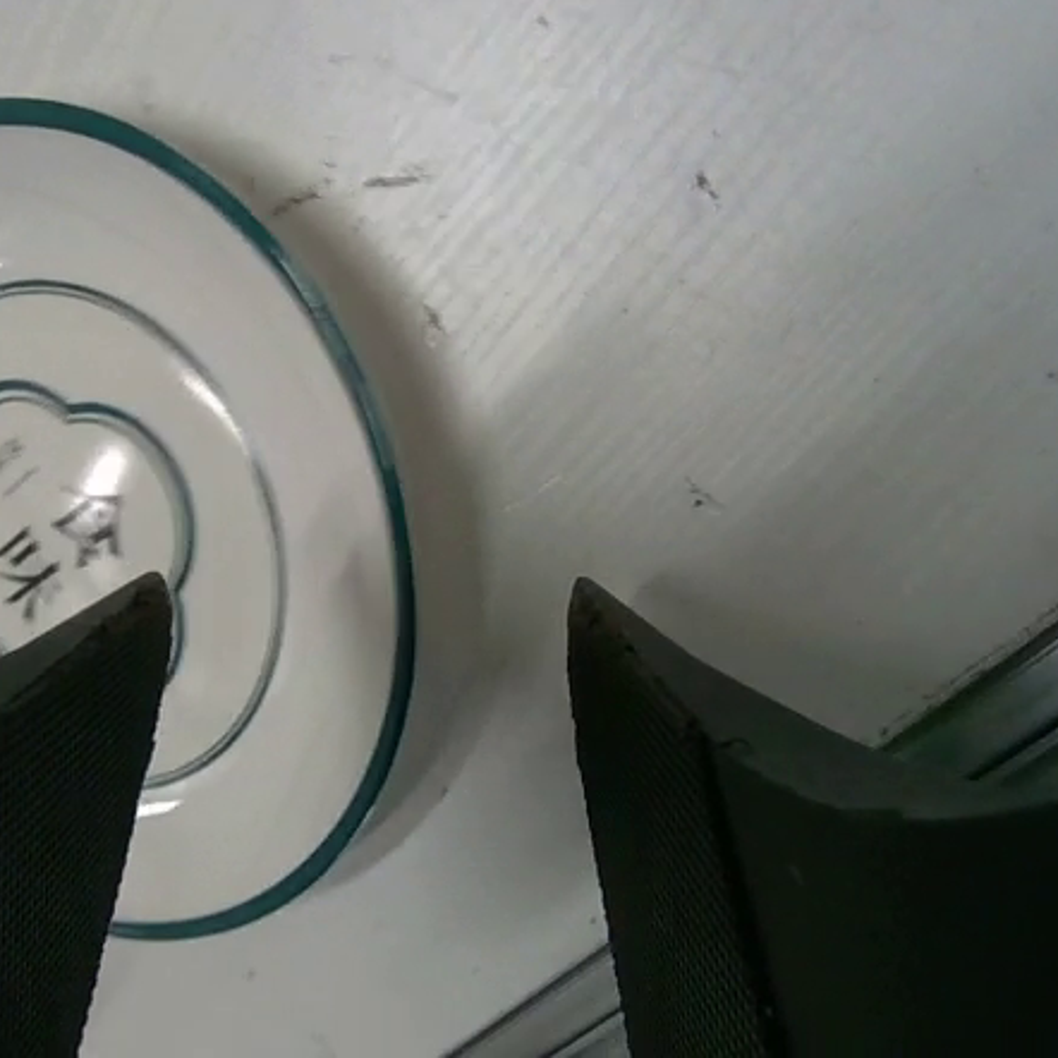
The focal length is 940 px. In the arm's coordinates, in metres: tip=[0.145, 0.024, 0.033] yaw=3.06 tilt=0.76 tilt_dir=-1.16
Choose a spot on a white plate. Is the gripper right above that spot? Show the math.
White plate: at (51, 377)
Going straight down, the gripper lands at: (442, 549)
Offset right in the picture ≈ -0.094 m
Offset up in the picture ≈ 0.028 m
Picture right, in the arm's axes = (cos(yaw), sin(yaw)) = (cos(3.06), sin(3.06)) = (-0.997, 0.082)
Picture up, in the arm's axes = (-sin(yaw), cos(yaw)) = (-0.082, -0.997)
Move = offset right × picture right + offset up × picture up = -0.094 × (-0.997, 0.082) + 0.028 × (-0.082, -0.997) = (0.091, -0.036) m
Target = tip + move = (0.145, 0.024) + (0.091, -0.036) = (0.236, -0.012) m
Distance to move = √(0.091² + (-0.036)²) = 0.098 m
Lined up (within 0.02 m)? 0.098 ≥ 0.02, so no
